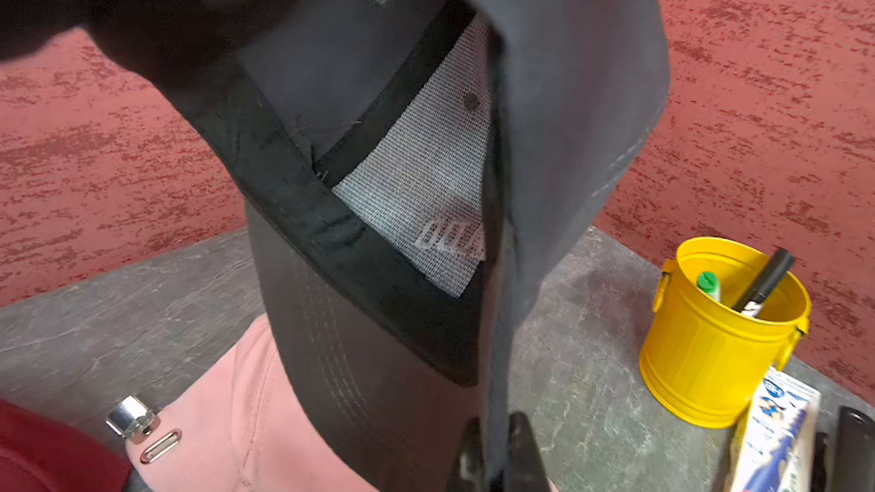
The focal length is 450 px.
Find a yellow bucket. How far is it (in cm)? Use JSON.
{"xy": [709, 352], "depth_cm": 33.7}
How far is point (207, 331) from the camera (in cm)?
38.5
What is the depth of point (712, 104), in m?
0.50
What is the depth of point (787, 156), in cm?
45.5
